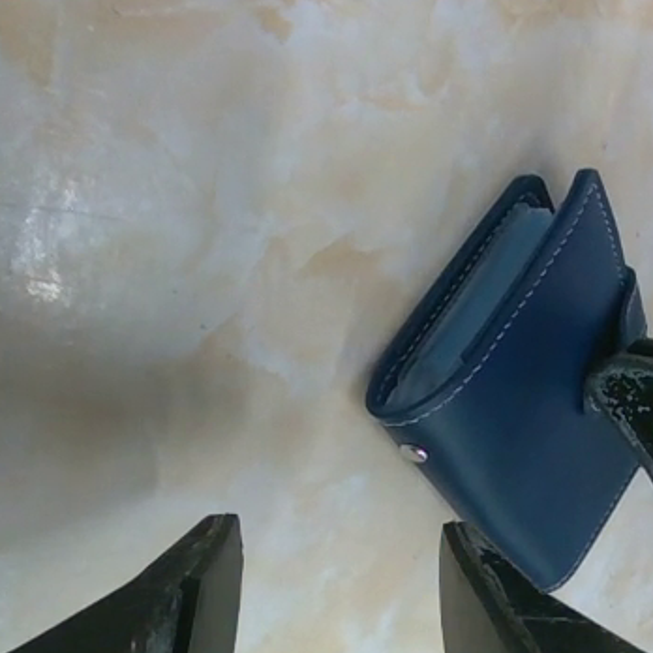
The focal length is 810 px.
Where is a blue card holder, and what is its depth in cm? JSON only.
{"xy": [528, 310], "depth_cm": 18.5}
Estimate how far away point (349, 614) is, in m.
0.212
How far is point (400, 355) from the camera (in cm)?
18.5
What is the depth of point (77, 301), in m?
0.134
